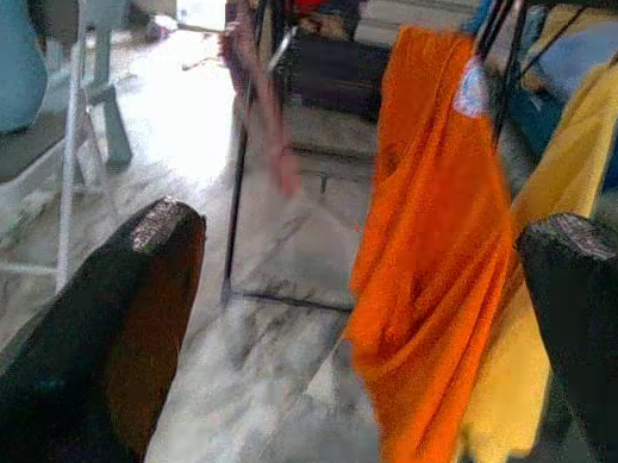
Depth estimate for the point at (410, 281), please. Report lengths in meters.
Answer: About 0.572 m.
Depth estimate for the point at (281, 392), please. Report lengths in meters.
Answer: About 0.956 m.
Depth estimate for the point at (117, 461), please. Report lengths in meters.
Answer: About 0.068 m.
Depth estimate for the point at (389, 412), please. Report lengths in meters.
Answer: About 0.592 m.
